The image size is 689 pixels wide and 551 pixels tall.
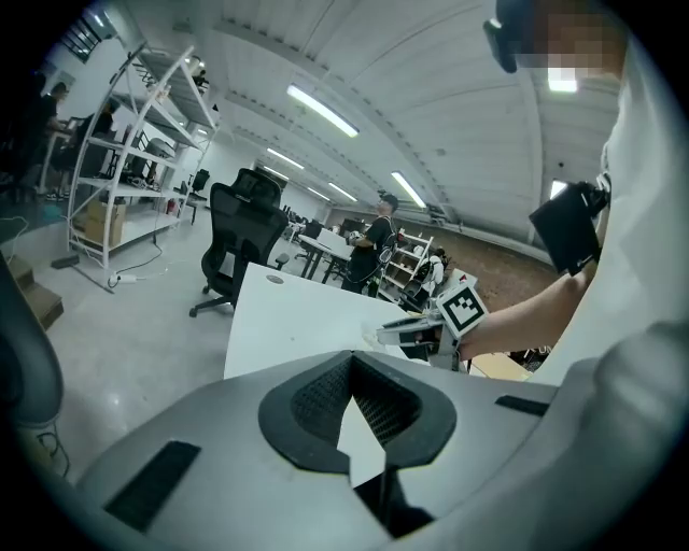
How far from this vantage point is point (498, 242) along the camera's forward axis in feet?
9.033

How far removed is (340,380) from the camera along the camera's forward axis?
0.093 metres

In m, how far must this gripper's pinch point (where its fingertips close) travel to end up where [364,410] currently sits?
0.045

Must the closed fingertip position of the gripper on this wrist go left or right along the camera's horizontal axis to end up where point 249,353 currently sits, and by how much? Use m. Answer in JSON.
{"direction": "left", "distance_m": 0.152}

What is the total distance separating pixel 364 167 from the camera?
12.066 feet

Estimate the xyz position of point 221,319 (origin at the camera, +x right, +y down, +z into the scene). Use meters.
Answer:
(-1.065, 0.389, 1.132)

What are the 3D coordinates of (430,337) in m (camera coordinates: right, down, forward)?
(0.136, 0.108, 0.245)

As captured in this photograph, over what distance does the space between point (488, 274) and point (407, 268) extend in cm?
193.6

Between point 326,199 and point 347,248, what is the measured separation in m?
3.989

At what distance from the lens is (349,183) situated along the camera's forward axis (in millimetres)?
4966

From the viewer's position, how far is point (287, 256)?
133.3cm

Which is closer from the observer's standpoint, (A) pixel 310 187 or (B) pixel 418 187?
(B) pixel 418 187

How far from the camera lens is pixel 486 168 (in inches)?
66.70

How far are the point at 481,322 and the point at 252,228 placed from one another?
1.025 meters

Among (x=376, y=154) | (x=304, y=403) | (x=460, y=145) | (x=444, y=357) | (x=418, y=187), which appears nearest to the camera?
(x=304, y=403)

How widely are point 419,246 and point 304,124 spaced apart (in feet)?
12.868

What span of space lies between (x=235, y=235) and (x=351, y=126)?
89.24 inches

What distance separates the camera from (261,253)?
0.920 meters

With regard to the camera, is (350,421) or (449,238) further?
(449,238)

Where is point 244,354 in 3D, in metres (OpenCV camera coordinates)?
(-0.147, 0.117, 0.194)

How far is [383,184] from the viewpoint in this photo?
4.125 metres

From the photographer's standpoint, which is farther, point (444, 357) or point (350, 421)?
point (444, 357)

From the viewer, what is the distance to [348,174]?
172.08 inches

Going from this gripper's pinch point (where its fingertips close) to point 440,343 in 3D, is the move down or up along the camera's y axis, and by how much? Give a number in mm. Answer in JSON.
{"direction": "down", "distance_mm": 57}

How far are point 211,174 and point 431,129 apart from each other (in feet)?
20.723

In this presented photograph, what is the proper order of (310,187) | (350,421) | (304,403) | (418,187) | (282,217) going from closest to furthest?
(304,403), (350,421), (282,217), (418,187), (310,187)

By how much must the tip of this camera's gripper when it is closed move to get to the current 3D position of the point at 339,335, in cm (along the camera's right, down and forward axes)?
(-2.9, 9.5, 26.1)
